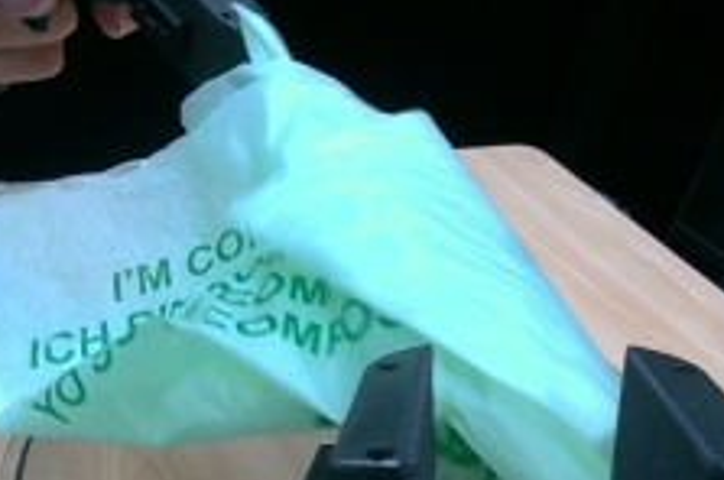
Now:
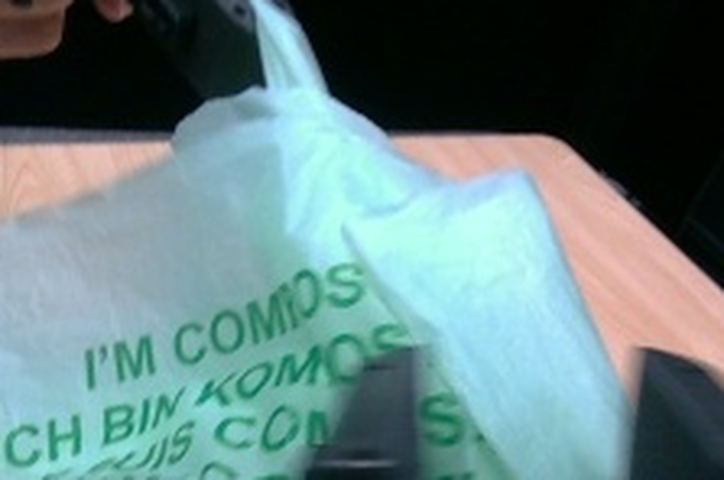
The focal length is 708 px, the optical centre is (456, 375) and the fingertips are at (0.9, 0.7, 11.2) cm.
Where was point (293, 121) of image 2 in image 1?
[274, 80]
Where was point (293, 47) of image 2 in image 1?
[271, 34]
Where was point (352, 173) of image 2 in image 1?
[320, 106]
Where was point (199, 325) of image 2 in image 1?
[209, 246]
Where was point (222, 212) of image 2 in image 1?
[227, 155]
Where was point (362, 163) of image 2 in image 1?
[328, 100]
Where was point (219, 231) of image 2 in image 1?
[225, 171]
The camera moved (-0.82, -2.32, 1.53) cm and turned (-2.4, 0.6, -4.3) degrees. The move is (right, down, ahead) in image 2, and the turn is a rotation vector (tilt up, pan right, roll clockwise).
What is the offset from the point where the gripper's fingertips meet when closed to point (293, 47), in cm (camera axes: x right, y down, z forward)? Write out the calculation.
Match in image 1: (271, 34)
Lens distortion: small
With the camera's turn undone = (271, 34) rotated by (2.4, -0.6, 4.3) degrees = (287, -18)
Parallax in y = -18 - 47 = -65 px
Pixels from centre = -18 - 375 = -393 px
Depth = (focal length × move down - pixels from centre × move ahead) / parallax = (708 × (-2.32) - (-393) × 1.53) / (-65) = (-1642.56 - (-601.29)) / (-65) = -1041.27 / (-65) = 16.0 cm
Right of the camera = (x - centre x) × depth / focal length = (293 - 456) × 16.0 / 708 = -3.7 cm
Down from the camera = (y - centre y) × depth / focal length = (47 - 375) × 16.0 / 708 = -7.4 cm
Offset = (right, down, depth) - fingertips = (-3.7, -7.4, 16.0) - (0.9, 0.7, 11.2) = (-4.6, -8.1, 4.8) cm
Would the fingertips close on that exact spot? no
